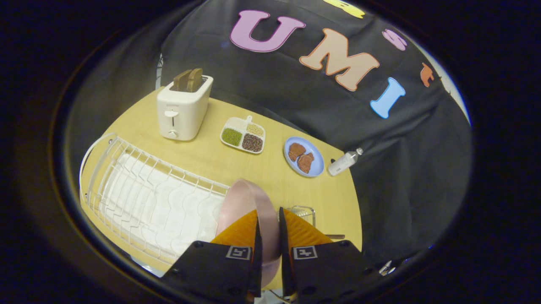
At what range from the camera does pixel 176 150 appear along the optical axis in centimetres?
34.1

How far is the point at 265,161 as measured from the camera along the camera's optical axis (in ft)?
1.548

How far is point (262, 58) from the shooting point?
1.575 feet

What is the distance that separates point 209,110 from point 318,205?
0.611 m

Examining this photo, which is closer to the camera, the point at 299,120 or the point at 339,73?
the point at 339,73

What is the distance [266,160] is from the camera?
18.79 inches

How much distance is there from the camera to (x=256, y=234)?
9.3 centimetres

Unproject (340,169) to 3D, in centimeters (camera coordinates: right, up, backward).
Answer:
(28.3, -6.2, -54.6)

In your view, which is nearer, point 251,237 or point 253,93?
point 251,237

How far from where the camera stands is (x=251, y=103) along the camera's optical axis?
2.298 feet

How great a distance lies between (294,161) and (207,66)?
2.229ft

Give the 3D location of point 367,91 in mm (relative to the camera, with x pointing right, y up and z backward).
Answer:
(500, 405, -535)

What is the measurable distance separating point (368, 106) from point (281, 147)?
1.896ft

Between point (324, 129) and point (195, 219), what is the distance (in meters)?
0.794

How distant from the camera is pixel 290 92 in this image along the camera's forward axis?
0.631 m

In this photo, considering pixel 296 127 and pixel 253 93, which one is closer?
pixel 253 93

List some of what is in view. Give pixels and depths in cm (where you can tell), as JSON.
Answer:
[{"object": "white wire dish rack", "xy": [147, 186]}, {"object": "white toaster", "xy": [183, 107], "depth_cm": 27.3}, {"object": "small white bottle", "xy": [344, 163], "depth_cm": 52.0}, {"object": "pink plate", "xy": [249, 198]}, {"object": "small wire basket", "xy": [303, 211]}, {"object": "pale wooden worktop", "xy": [262, 169], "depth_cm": 44.6}]

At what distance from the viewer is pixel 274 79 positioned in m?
0.576
